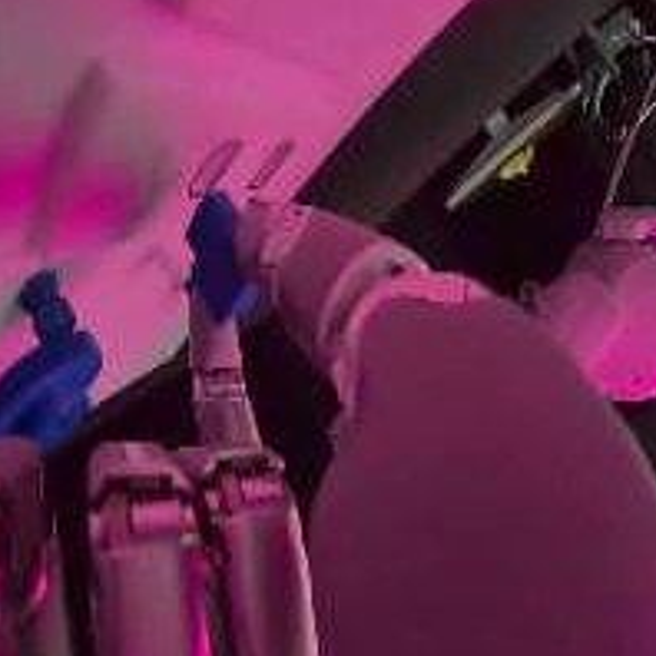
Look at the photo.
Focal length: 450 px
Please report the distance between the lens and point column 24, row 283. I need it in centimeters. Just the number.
12.0
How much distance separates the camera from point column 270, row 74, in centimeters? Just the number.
13.3
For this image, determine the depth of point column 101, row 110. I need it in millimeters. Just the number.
91
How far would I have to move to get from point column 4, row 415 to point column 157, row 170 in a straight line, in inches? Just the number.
3.9
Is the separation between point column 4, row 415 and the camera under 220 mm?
yes
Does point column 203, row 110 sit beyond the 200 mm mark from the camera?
no
